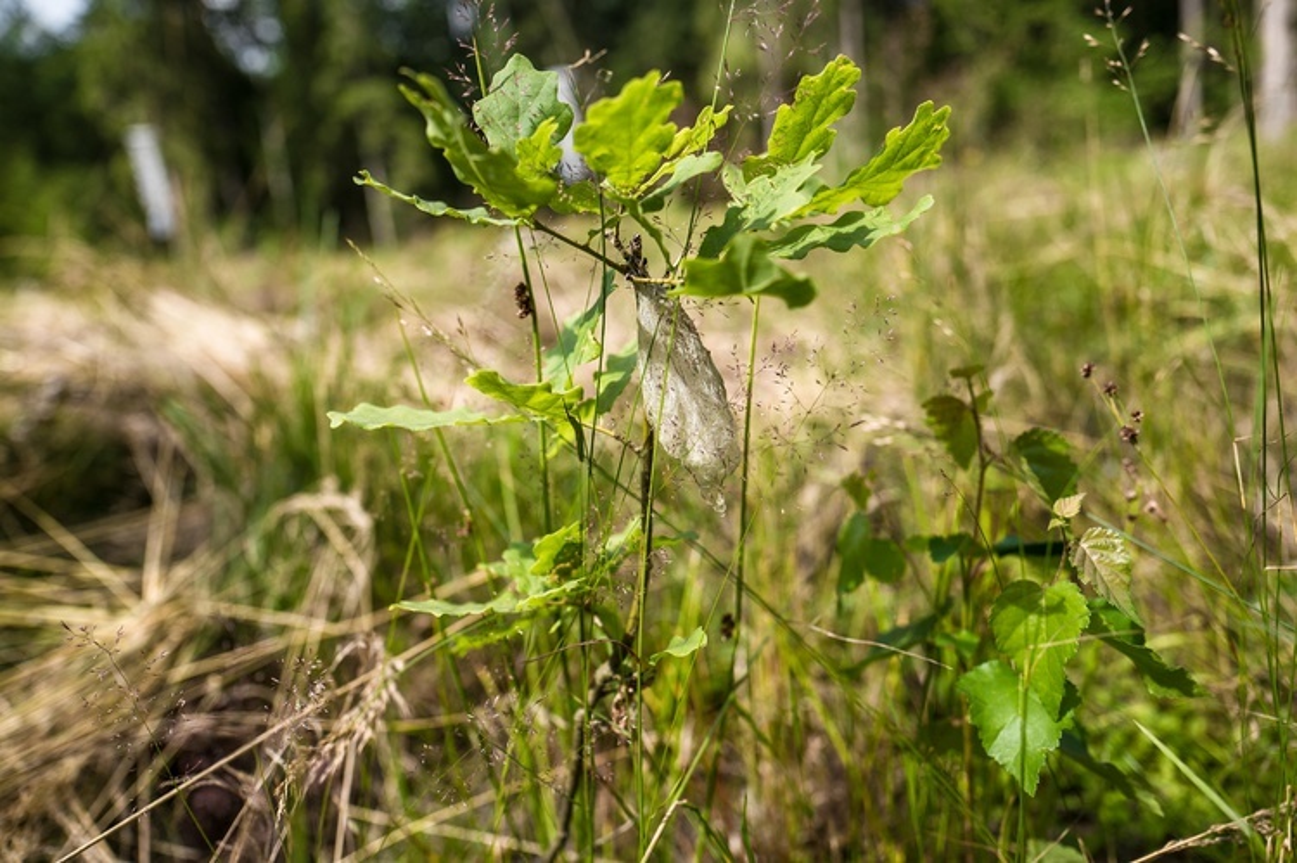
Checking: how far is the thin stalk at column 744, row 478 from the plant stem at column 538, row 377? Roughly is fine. 11 centimeters.
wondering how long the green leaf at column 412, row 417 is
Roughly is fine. 9 centimeters.
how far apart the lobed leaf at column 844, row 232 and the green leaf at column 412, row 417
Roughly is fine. 21 centimeters.
